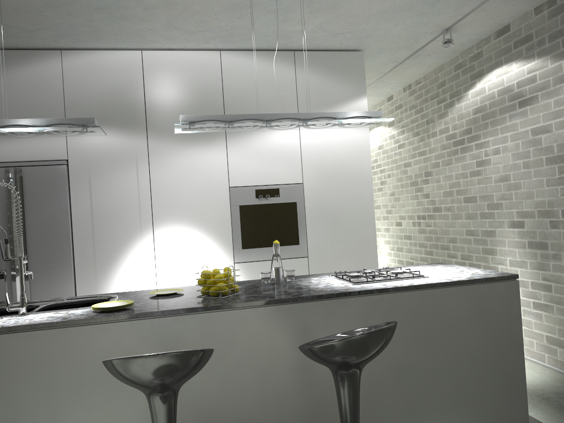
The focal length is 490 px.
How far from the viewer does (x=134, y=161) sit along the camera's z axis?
14.2 feet

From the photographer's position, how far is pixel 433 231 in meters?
5.86

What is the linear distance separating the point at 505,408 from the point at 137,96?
3.70 meters

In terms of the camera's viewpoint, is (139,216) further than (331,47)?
No

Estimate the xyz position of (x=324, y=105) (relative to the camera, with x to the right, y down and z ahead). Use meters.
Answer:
(0.40, -1.02, 4.69)

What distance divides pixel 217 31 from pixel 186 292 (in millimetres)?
2247

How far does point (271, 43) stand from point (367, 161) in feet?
4.70

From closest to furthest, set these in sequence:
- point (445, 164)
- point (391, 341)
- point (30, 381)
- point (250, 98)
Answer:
point (30, 381) < point (391, 341) < point (250, 98) < point (445, 164)

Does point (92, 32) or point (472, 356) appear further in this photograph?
point (92, 32)

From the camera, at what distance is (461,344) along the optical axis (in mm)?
2836

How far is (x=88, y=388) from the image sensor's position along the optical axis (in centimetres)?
242

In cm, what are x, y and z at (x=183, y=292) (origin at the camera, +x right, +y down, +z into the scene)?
(-63, 51, 311)

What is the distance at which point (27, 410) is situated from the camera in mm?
2361

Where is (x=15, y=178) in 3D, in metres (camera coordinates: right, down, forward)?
(-2.23, -0.27, 4.08)

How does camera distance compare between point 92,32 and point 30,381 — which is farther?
point 92,32

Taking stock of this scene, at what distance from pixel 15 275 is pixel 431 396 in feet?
11.0

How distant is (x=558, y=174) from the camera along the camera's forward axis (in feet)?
12.7

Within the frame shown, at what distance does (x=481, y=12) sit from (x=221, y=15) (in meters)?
2.15

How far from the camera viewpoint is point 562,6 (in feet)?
12.3

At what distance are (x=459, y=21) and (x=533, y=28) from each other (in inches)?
23.4

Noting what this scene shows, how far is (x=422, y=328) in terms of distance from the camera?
9.15 ft

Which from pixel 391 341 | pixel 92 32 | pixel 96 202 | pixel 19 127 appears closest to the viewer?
pixel 391 341

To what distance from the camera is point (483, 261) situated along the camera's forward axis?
4.92 metres
